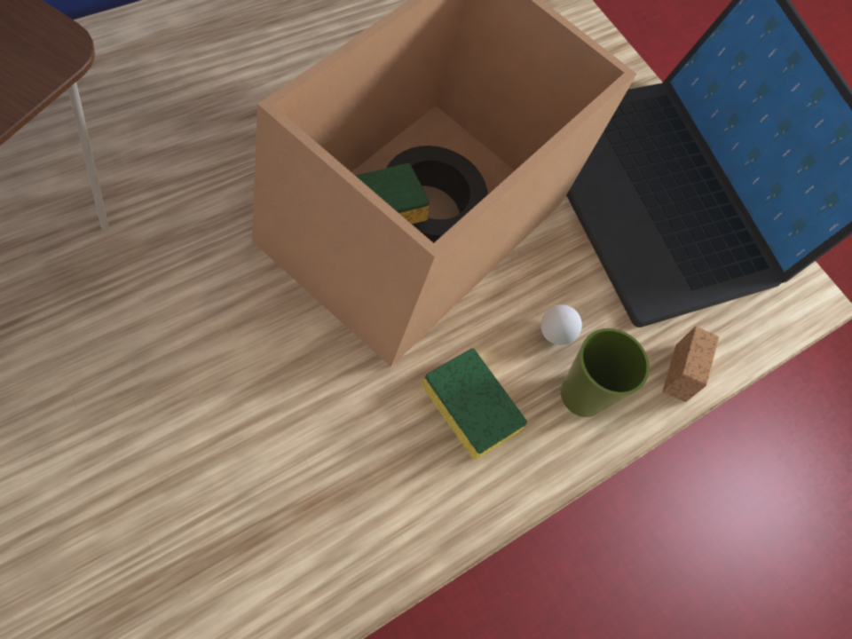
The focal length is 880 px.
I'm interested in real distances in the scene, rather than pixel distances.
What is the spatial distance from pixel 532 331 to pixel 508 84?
0.876 ft

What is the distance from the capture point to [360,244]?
2.538 ft

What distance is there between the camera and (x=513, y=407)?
87.4 centimetres

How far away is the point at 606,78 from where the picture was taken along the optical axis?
85.7 centimetres

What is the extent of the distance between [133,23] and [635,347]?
0.68m

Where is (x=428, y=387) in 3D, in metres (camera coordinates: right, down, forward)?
(0.002, 0.068, 0.879)

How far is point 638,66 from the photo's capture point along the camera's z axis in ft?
3.81

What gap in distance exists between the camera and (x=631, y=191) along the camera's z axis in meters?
1.05

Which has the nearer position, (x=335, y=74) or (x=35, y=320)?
(x=335, y=74)

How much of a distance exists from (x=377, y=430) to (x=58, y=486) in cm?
29.3

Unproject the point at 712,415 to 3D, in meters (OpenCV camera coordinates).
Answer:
(0.545, 0.183, 1.683)

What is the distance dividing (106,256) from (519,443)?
0.46 m

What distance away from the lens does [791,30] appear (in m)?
0.97

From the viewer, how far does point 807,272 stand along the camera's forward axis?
1.06 meters

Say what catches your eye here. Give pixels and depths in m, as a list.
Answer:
- sponge (473, 403): 0.868 m
- laptop (722, 169): 1.078 m

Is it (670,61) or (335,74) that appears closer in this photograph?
(335,74)

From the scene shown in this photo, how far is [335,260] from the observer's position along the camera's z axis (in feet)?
2.71
